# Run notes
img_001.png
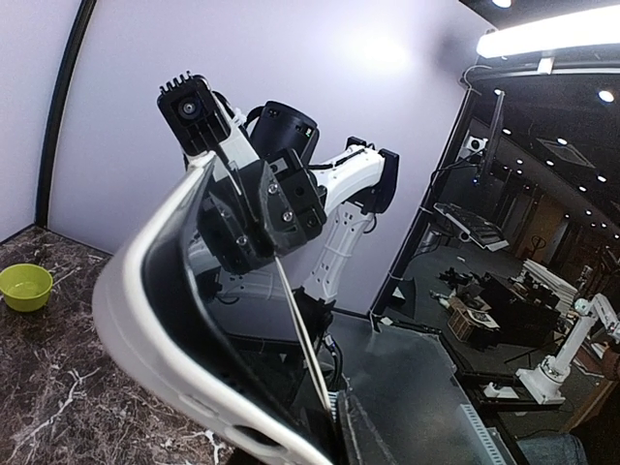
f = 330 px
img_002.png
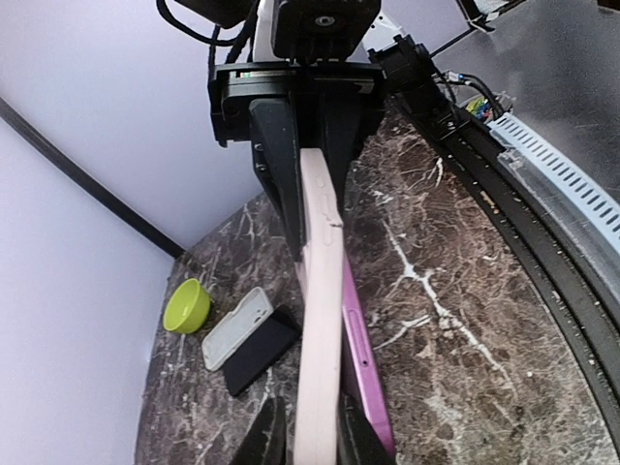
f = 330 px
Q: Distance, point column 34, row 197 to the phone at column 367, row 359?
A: 86.9 centimetres.
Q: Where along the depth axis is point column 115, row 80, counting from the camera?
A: 63.3 centimetres.
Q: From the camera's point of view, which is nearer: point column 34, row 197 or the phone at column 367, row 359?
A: The phone at column 367, row 359.
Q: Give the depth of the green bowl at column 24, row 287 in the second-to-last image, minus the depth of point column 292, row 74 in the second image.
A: 31.8 centimetres.
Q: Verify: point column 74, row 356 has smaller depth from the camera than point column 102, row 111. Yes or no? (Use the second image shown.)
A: Yes.
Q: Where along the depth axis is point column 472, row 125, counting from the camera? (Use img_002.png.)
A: 43.7 centimetres.
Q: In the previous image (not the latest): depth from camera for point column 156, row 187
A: 78.1 centimetres.
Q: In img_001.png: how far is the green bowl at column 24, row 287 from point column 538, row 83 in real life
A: 105.9 centimetres.
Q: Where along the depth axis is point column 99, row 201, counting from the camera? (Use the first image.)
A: 78.1 centimetres.
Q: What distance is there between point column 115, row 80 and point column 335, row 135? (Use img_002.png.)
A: 72.5 centimetres.
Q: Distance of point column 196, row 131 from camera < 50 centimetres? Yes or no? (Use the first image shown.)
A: Yes.
